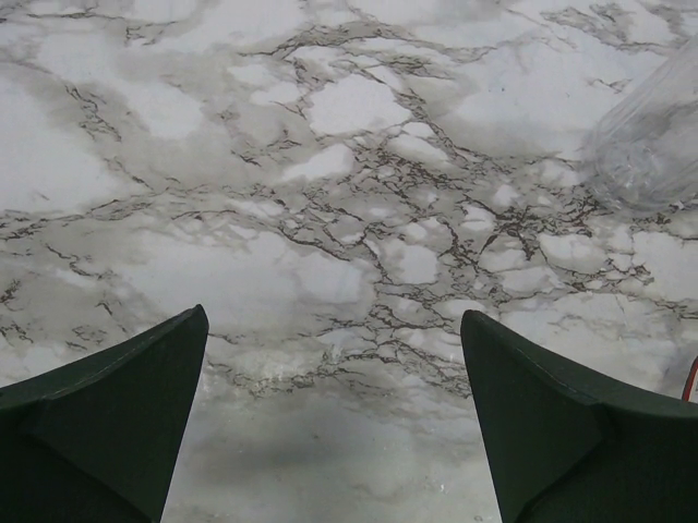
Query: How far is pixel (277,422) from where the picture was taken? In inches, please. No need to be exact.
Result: ~7 inches
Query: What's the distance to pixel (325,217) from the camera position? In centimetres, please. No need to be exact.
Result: ~22 centimetres
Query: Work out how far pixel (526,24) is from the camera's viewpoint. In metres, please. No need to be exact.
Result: ~0.28 metres
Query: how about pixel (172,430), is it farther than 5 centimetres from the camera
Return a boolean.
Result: true
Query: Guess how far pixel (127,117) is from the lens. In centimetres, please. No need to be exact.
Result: ~22 centimetres
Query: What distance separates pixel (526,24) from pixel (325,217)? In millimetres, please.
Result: ~200 millimetres
